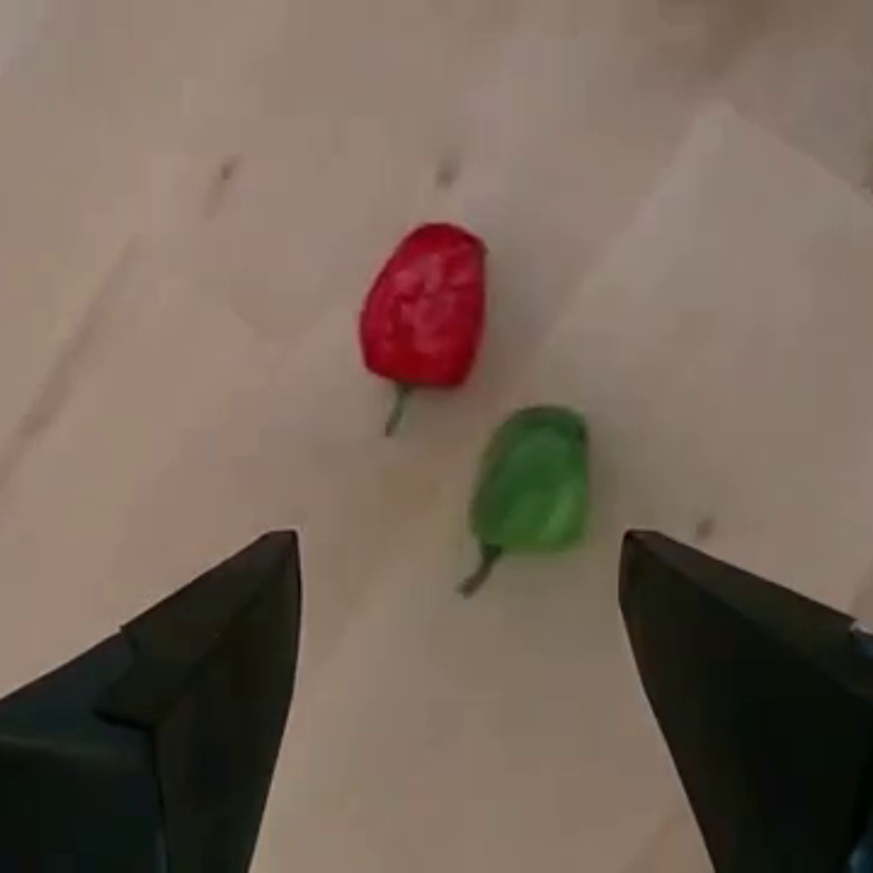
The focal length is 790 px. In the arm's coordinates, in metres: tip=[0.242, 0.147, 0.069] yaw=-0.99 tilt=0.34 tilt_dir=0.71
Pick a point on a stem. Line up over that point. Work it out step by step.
Stem: at (474, 580)
Spot straight below the gripper: (451, 526)
Error right in the picture: about 0.005 m
Error up in the picture: about -0.012 m
Picture right, in the arm's axes = (cos(yaw), sin(yaw)) = (cos(-0.99), sin(-0.99)) = (0.549, -0.836)
Picture up, in the arm's axes = (-sin(yaw), cos(yaw)) = (0.836, 0.549)
Move = error right * picture right + error up * picture up = 0.005 * (0.549, -0.836) + (-0.012) * (0.836, 0.549) = (-0.007, -0.011) m
New position = tip + move = (0.242, 0.147) + (-0.007, -0.011) = (0.235, 0.136) m
Distance to move = sqrt((-0.007)^2 + (-0.011)^2) = 0.013 m
Lined up before the move (within 0.02 m)? 0.013 < 0.02, so yes
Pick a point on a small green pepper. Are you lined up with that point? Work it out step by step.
Small green pepper: at (534, 476)
Spot straight below the gripper: (451, 526)
Error right in the picture: about 0.016 m
Error up in the picture: about 0.012 m
Picture right, in the arm's axes = (cos(yaw), sin(yaw)) = (cos(-0.99), sin(-0.99)) = (0.549, -0.836)
Picture up, in the arm's axes = (-sin(yaw), cos(yaw)) = (0.836, 0.549)
Move = error right * picture right + error up * picture up = 0.016 * (0.549, -0.836) + 0.012 * (0.836, 0.549) = (0.019, -0.007) m
New position = tip + move = (0.242, 0.147) + (0.019, -0.007) = (0.261, 0.140) m
Distance to move = sqrt(0.019^2 + (-0.007)^2) = 0.02025 m
Lined up (within 0.02 m)? 0.02025 >= 0.02, so no
